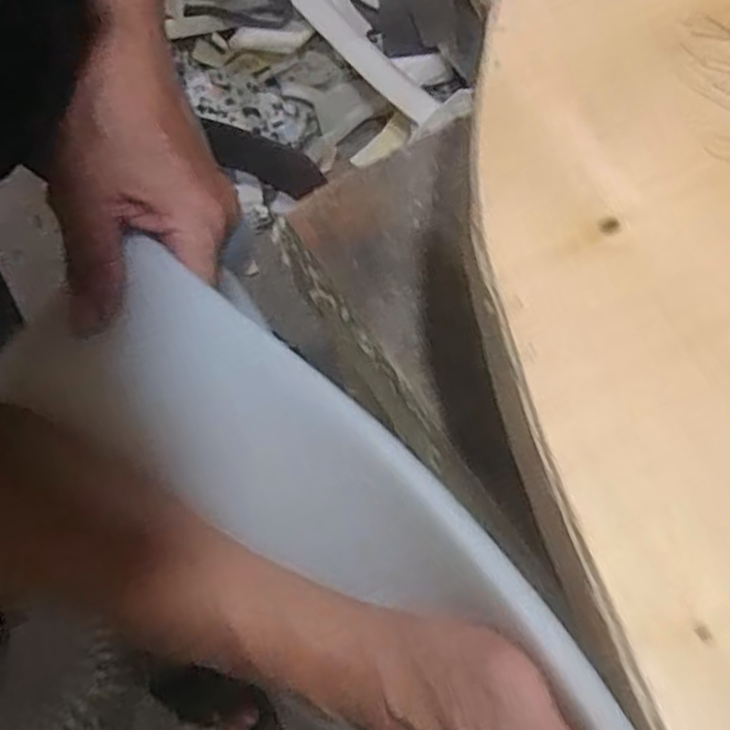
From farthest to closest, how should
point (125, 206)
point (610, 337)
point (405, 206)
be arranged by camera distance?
point (405, 206) > point (125, 206) > point (610, 337)

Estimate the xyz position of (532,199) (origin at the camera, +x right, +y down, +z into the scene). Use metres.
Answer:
(0.076, -0.075, 0.323)

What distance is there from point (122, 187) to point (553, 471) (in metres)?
0.21

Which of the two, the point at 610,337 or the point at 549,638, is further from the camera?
the point at 610,337

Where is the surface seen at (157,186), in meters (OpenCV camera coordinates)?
(-0.088, -0.079, 0.324)

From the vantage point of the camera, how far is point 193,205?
1.069ft

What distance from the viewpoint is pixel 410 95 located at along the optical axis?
1323 mm

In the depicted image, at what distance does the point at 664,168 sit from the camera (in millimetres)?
330

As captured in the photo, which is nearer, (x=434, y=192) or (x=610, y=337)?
(x=610, y=337)

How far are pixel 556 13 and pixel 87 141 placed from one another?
0.24m

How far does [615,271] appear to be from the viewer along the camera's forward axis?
30.7 centimetres

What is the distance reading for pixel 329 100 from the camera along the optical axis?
1441mm

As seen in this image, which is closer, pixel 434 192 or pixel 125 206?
pixel 125 206

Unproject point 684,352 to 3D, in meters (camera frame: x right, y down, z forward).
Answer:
(0.130, -0.006, 0.291)

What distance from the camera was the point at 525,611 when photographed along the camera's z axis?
0.25 meters

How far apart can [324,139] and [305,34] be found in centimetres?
20.1

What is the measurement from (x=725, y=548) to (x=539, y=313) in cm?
11.0

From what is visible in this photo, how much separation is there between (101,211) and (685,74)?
28.8 cm

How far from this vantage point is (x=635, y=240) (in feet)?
1.02

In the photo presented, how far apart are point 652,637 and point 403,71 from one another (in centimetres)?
127.0

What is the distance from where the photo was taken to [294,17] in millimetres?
1391

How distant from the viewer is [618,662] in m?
0.25

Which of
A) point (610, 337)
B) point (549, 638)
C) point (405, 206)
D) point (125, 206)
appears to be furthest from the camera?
point (405, 206)
